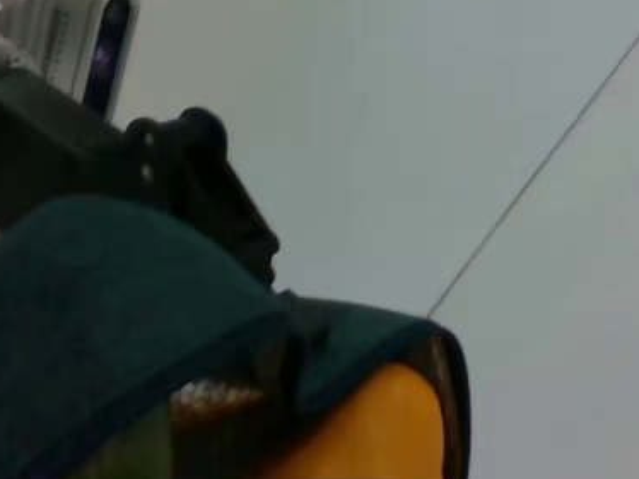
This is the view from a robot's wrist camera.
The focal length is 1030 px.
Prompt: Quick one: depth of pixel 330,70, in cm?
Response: 94.1 cm

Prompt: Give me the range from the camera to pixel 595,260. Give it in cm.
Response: 66.5 cm

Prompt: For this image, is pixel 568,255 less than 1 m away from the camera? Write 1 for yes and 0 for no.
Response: 1

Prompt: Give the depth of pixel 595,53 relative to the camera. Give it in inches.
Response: 29.6 in

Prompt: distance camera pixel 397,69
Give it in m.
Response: 0.883 m

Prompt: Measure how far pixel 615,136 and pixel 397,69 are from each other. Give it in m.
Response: 0.239 m

